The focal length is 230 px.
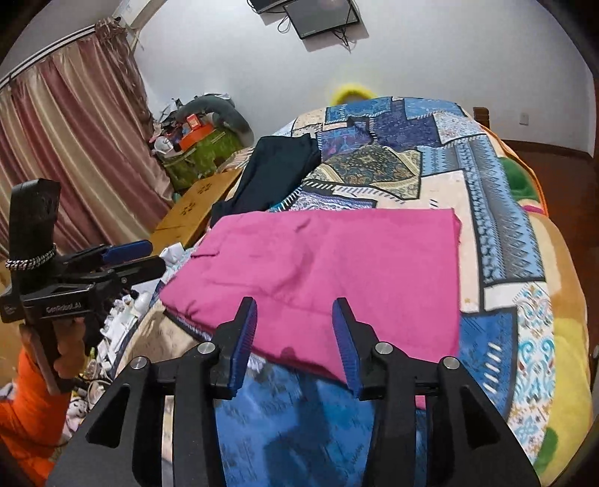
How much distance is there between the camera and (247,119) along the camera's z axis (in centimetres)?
162.5

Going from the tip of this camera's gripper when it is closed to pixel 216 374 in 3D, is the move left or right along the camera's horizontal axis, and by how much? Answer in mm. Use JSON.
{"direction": "left", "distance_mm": 27}

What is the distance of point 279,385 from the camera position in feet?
0.506

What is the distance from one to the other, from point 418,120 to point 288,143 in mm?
383

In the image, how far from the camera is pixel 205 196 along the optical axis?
88.3 cm

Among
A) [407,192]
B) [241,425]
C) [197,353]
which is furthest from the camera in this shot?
[407,192]

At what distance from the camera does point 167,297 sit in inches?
9.03

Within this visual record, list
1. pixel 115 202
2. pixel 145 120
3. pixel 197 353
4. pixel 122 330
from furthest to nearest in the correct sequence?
pixel 145 120 → pixel 115 202 → pixel 122 330 → pixel 197 353

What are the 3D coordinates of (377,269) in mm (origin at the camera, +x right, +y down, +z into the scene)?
(87, 21, 227)

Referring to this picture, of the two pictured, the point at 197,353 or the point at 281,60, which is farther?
the point at 281,60

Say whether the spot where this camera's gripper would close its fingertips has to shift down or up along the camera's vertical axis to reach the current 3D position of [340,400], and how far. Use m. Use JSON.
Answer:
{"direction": "down", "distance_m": 0.077}

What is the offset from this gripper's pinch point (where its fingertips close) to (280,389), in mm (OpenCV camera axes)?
(-10, 70, 23)

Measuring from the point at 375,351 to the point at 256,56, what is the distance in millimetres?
1783

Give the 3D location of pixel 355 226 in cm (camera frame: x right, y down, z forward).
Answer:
(7.8, -2.8, 28.2)

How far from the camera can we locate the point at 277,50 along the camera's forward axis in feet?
3.668

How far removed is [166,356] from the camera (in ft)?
0.640

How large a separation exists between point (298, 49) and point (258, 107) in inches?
22.31

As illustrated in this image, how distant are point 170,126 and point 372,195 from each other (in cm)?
200.0

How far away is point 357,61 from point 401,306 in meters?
1.507

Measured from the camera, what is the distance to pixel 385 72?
3.387 ft

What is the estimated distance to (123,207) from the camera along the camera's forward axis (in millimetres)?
1398

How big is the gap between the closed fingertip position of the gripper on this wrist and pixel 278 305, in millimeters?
69

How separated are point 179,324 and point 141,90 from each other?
7.778 feet

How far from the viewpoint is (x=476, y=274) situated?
0.195 m

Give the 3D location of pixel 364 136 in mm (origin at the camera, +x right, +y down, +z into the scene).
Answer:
(215, -338, 615)

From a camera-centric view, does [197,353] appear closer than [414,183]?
Yes
